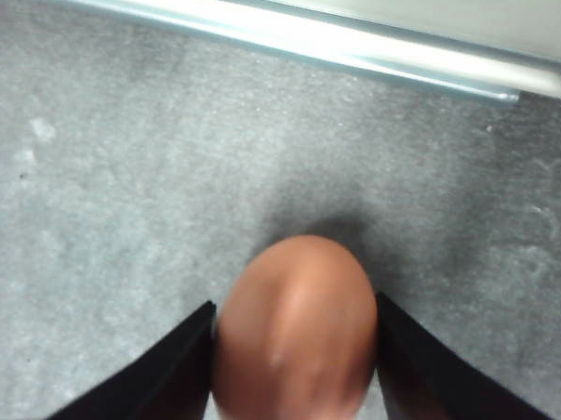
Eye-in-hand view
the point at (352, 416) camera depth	3.7 in
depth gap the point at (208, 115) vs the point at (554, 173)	0.8 in
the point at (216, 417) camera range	5.3 in
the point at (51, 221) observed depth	6.0 in
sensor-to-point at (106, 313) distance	5.8 in
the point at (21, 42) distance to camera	6.5 in
